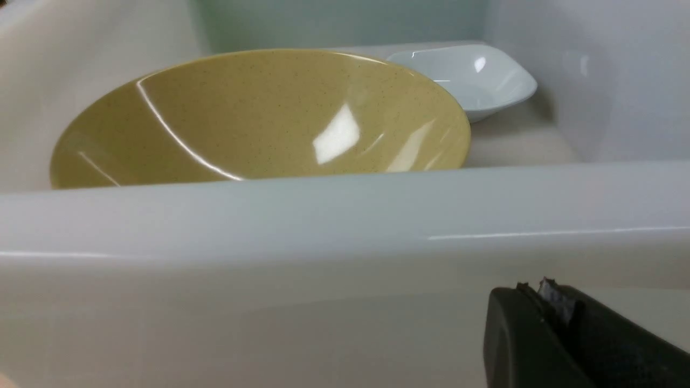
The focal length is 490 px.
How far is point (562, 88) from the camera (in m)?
0.428
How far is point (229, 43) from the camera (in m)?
0.585
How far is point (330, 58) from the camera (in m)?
0.364
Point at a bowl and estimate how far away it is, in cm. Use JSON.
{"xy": [259, 118], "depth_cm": 35.5}
